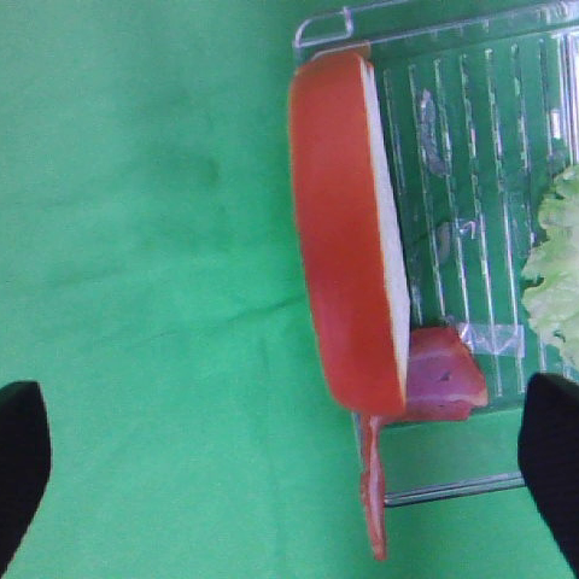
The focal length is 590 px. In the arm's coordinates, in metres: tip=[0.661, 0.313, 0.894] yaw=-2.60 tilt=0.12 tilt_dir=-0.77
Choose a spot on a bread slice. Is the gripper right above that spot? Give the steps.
Bread slice: at (343, 192)
Spot straight below the gripper: (287, 244)
Offset right in the image ≈ 0.014 m
Offset up in the image ≈ 0.042 m
Image right, in the arm's axes = (cos(yaw), sin(yaw)) = (cos(-2.60), sin(-2.60)) = (-0.857, -0.516)
Image up, in the arm's axes = (-sin(yaw), cos(yaw)) = (0.516, -0.857)
Move = offset right × image right + offset up × image up = 0.014 × (-0.857, -0.516) + 0.042 × (0.516, -0.857) = (0.010, -0.043) m
Goal = tip + move = (0.661, 0.313) + (0.010, -0.043) = (0.671, 0.270) m
Distance to move = √(0.010² + (-0.043)²) = 0.044 m
Lined up (within 0.02 m)? 0.044 ≥ 0.02, so no
